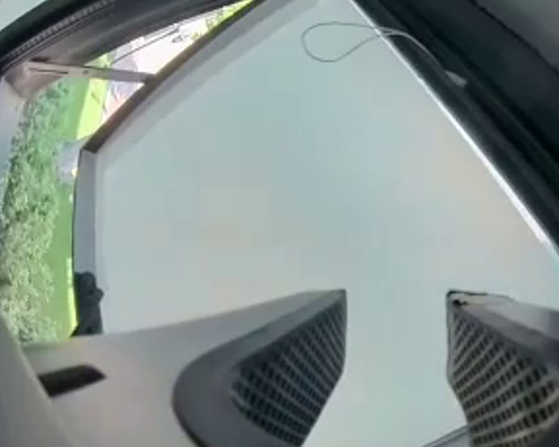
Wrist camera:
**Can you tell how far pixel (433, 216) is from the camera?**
313 mm

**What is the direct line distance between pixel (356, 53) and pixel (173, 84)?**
440 mm

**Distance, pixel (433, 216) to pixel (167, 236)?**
439 mm

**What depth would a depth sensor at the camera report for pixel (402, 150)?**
349 mm

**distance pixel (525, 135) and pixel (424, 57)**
129 mm

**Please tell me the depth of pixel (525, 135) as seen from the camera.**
175 mm

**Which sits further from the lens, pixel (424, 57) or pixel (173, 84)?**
Pixel (173, 84)

